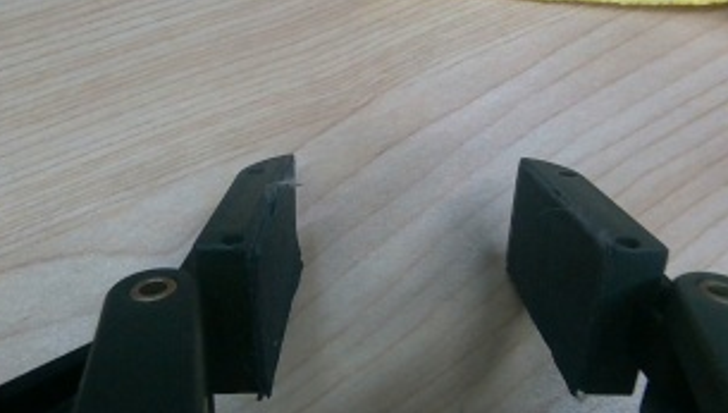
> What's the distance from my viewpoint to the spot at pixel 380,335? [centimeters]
10.3 cm
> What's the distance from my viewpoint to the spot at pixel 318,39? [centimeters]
13.8 cm
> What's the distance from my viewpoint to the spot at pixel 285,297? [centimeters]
8.6 cm
